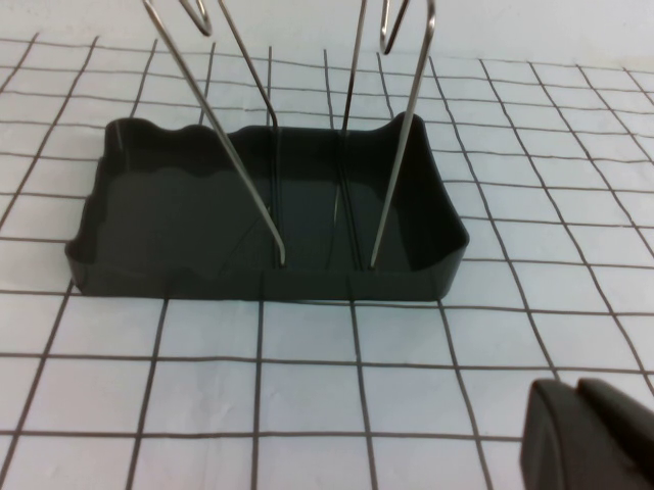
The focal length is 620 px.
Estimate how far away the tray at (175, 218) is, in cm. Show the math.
Physical size ≈ 21.8 cm
Edges: (84, 207), (454, 207)
Size in pixels = 454 - 84 = 370 px
Depth = focal length · physical size / size in pixels = 620 · 21.8 / 370 = 36.5 cm
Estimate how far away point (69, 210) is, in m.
0.373
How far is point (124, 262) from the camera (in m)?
0.351
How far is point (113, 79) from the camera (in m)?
0.492
